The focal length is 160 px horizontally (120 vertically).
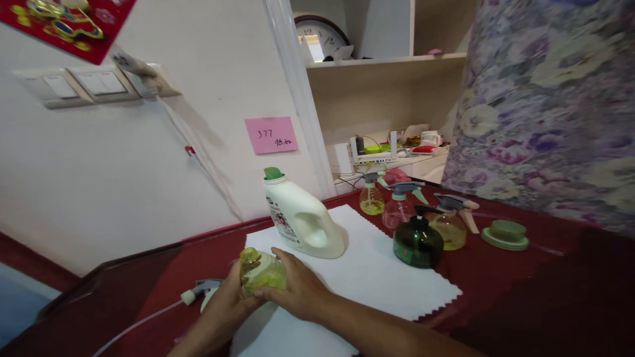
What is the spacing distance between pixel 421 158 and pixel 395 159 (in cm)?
13.8

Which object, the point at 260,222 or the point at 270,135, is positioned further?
the point at 260,222

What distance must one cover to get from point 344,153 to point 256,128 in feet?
1.120

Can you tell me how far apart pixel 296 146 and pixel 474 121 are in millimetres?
527

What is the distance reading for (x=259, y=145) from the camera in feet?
1.622

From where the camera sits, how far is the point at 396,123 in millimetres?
1073

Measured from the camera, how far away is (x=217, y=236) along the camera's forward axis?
574 mm

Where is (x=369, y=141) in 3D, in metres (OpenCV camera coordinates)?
(0.336, -0.284, 0.917)

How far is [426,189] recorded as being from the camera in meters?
0.615

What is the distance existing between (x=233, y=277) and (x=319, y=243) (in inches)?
7.01

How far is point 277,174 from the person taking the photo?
355mm

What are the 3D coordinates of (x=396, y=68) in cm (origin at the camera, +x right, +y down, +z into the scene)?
(52.4, -90.1, 97.1)

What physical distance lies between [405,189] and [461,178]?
1.126 ft

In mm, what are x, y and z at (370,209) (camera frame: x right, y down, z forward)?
(195, 136, 518)

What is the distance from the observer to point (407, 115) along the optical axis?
43.07 inches

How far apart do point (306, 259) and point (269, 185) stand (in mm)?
250

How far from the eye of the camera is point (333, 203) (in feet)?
2.007

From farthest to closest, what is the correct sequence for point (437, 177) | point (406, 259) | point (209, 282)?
1. point (437, 177)
2. point (209, 282)
3. point (406, 259)

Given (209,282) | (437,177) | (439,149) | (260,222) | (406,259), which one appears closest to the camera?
(406,259)

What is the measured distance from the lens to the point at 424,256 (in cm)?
30.4

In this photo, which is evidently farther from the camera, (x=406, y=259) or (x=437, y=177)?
(x=437, y=177)

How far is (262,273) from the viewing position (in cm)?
34.2
